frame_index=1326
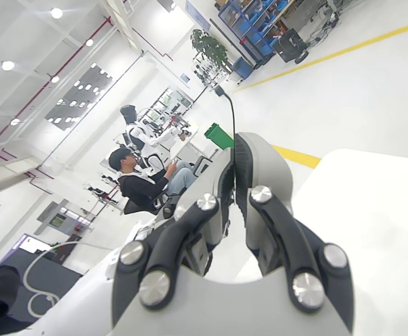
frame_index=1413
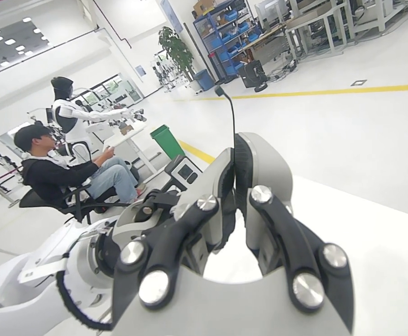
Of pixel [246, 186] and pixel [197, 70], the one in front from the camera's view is pixel [246, 186].
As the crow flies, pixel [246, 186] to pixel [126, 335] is 0.07m.
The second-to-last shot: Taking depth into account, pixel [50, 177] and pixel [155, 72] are 4.12m apart.
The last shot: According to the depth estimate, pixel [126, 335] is 0.06m from the camera.
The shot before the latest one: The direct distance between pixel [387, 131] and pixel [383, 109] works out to 0.23m.
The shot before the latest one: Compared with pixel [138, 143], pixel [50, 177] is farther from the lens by 3.40m.
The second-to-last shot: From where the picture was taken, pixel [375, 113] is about 1.23m away.
